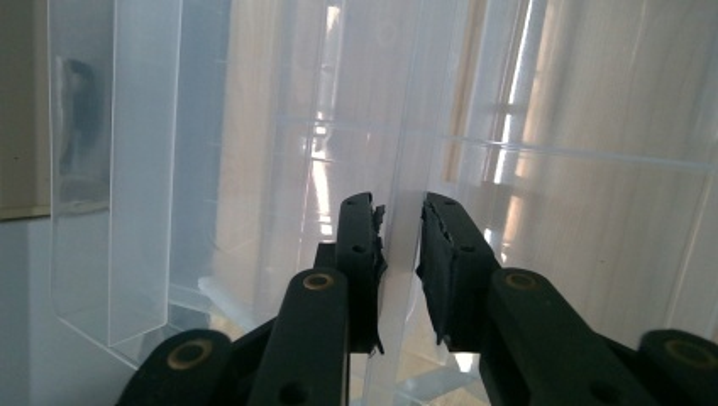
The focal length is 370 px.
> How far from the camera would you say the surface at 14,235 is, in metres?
0.984 metres
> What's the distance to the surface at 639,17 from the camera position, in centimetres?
21.5 centimetres
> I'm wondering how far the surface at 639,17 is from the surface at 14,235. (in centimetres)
135.4 centimetres
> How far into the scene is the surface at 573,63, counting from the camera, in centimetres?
23.2 centimetres
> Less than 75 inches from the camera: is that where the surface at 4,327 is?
yes
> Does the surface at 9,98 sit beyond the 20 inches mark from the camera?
yes
